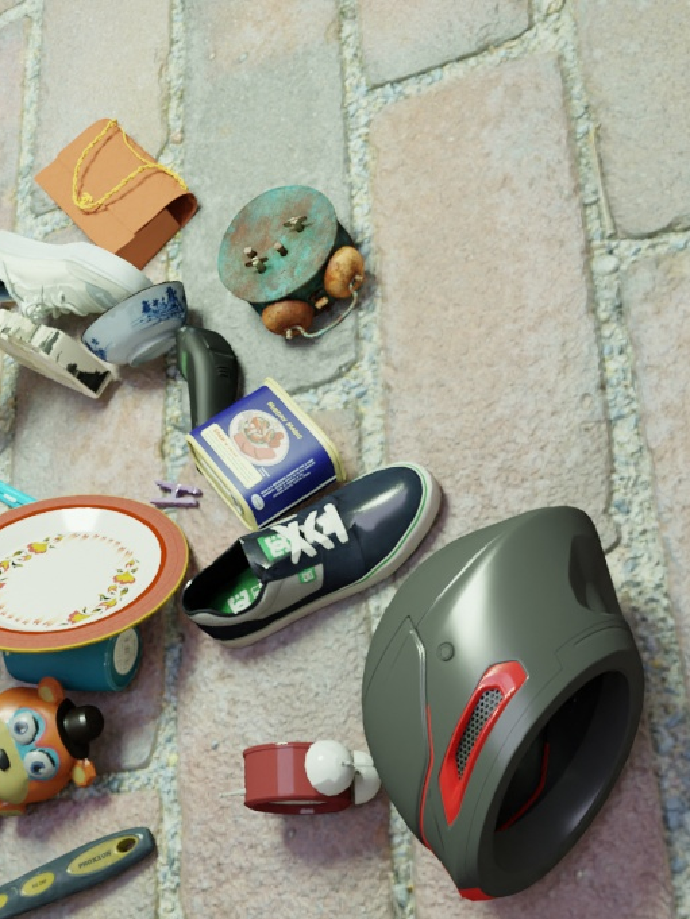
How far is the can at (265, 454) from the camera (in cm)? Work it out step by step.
Edges: (231, 404), (300, 504)
Real size parallel to the image plane ≈ 10.5 cm
Size in the image = √((300 - 231)² + (504 - 404)²) = 121 px
Focal length ≈ 1240 px
Distance = focal length · real size / size in the image = 1240 · 10.5 / 121 = 107.6 cm
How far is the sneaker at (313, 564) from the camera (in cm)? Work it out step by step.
Edges: (190, 620), (443, 492)
Real size parallel to the image plane ≈ 23.3 cm
Size in the image = √((443 - 190)² + (620 - 492)²) = 284 px
Distance = focal length · real size / size in the image = 1240 · 23.3 / 284 = 101.7 cm
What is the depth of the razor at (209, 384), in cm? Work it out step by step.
Edges: (179, 327), (199, 427)
Real size parallel to the image plane ≈ 9.5 cm
Size in the image = √((199 - 179)² + (427 - 327)²) = 102 px
Distance = focal length · real size / size in the image = 1240 · 9.5 / 102 = 115.5 cm
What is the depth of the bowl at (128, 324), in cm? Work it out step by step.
Edges: (82, 343), (185, 292)
Real size parallel to the image plane ≈ 11.0 cm
Size in the image = √((185 - 82)² + (343 - 292)²) = 115 px
Distance = focal length · real size / size in the image = 1240 · 11.0 / 115 = 118.6 cm
